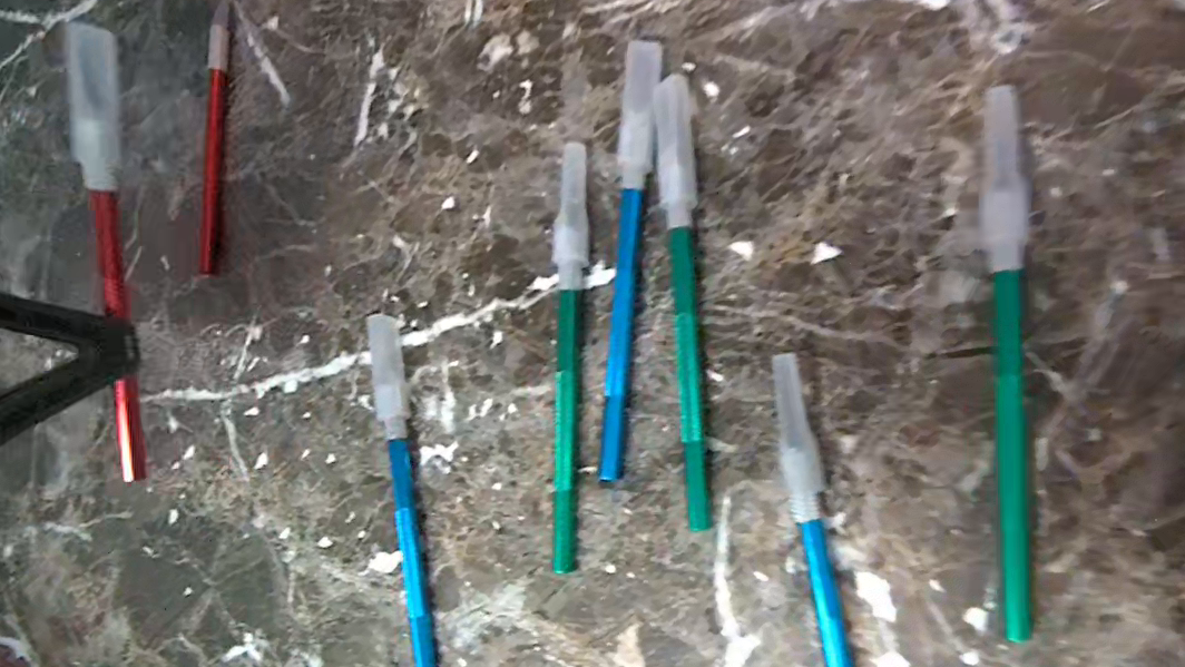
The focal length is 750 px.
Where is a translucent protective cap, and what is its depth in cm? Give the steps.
Location: (388, 366)
Edge pixels: (382, 315), (394, 439)
Apparent size = √((394 − 382)² + (439 − 315)²) = 125 px
Physical size ≈ 4.9 cm
Distance = focal length × physical size ÷ apparent size = 750 × 4.9 ÷ 125 = 29.4 cm
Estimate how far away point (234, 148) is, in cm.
36.7
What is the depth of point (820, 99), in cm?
24.0
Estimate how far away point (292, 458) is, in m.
0.34
